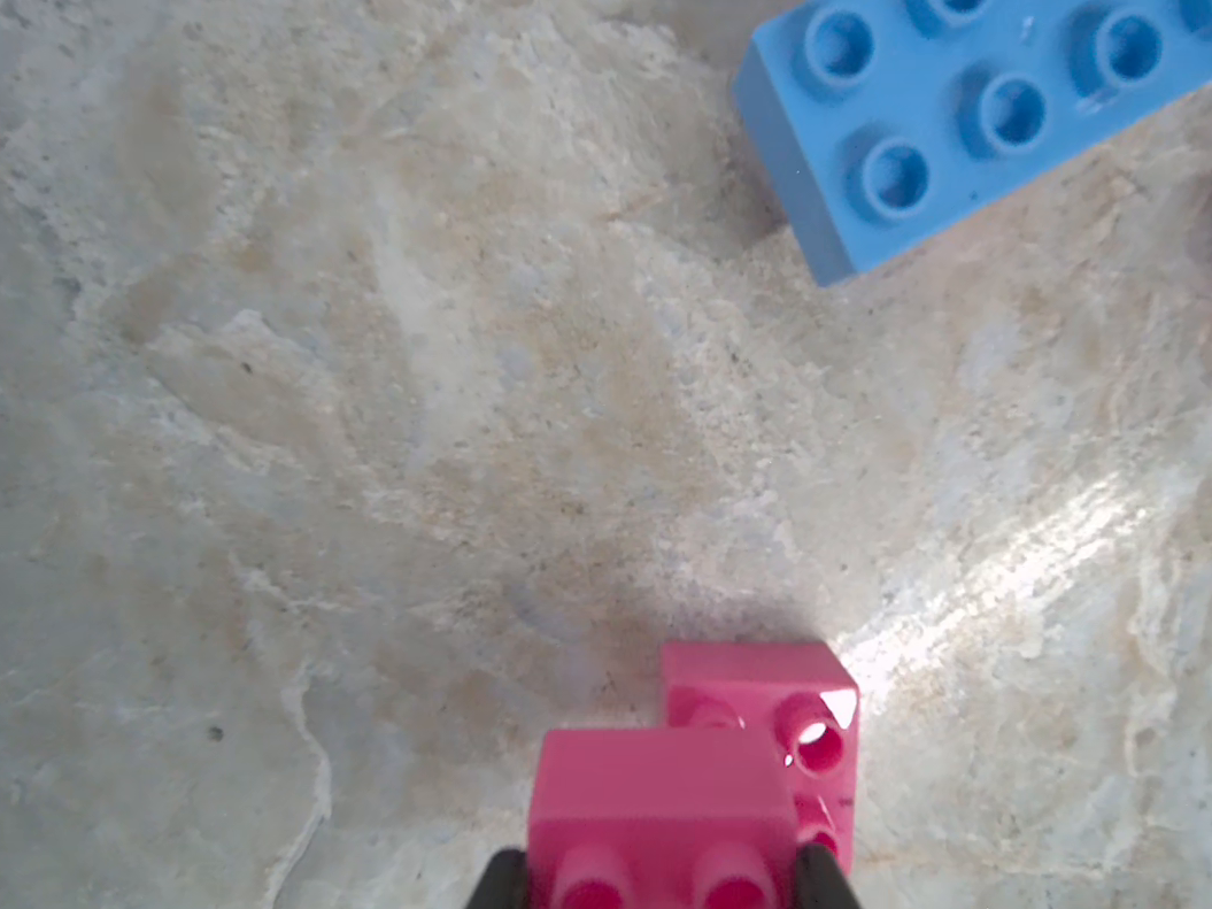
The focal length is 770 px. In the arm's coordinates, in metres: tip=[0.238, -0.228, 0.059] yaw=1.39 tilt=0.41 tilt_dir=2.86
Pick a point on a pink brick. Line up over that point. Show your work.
Pink brick: at (665, 826)
Where the gripper would land: (662, 876)
Offset right in the image ≈ 0.000 m
Offset up in the image ≈ 0.010 m
Image right, in the arm's axes = (cos(yaw), sin(yaw)) = (cos(1.39), sin(1.39)) = (0.180, 0.984)
Image up, in the arm's axes = (-sin(yaw), cos(yaw)) = (-0.984, 0.180)
Move = offset right · image right + offset up · image up = 0.000 · (0.180, 0.984) + 0.010 · (-0.984, 0.180) = (-0.010, 0.002) m
Target = tip + move = (0.238, -0.228) + (-0.010, 0.002) = (0.228, -0.226) m
Length of the move = √((-0.010)² + 0.002²) = 0.010 m
Lined up before moving (within 0.02 m)? 0.010 < 0.02, so yes
